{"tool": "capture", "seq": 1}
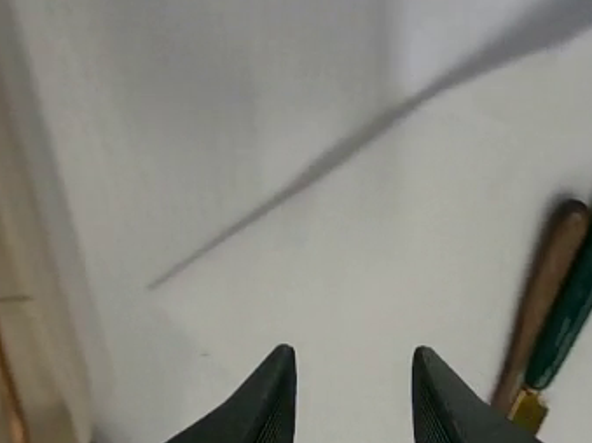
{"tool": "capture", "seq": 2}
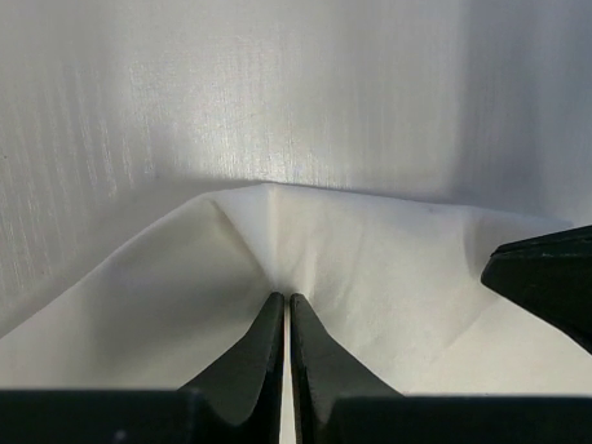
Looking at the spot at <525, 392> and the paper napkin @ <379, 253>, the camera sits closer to the paper napkin @ <379, 253>.
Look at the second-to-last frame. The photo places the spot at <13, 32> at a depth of 7.5 in.
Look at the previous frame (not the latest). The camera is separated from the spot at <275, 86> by 7.7 in.
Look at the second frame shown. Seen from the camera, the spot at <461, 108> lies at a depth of 6.5 in.
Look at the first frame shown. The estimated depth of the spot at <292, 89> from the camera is 7.8 in.
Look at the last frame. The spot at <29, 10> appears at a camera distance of 4.3 in.
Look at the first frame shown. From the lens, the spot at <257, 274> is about 8.9 in away.
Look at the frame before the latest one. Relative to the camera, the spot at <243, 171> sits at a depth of 8.2 in.
